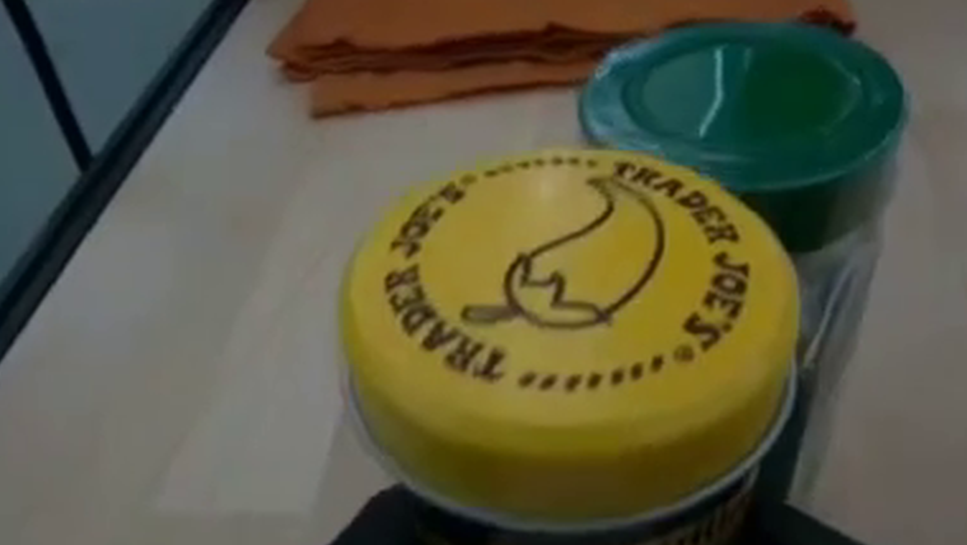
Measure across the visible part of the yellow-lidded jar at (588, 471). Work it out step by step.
Physical size ≈ 3.7 cm
Edges: (419, 522), (783, 413)
Size in pixels = √((783 - 419)² + (522 - 413)²) = 380 px
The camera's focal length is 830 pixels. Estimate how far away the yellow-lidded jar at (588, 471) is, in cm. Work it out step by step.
Distance from the camera = focal length · physical size / size in pixels = 830 · 3.7 / 380 = 8.1 cm
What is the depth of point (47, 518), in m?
0.215
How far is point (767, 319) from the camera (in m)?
0.072
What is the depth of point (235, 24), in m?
0.406
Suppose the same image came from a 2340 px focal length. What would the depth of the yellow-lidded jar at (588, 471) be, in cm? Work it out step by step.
Distance from the camera = focal length · physical size / size in pixels = 2340 · 3.7 / 380 = 22.8 cm
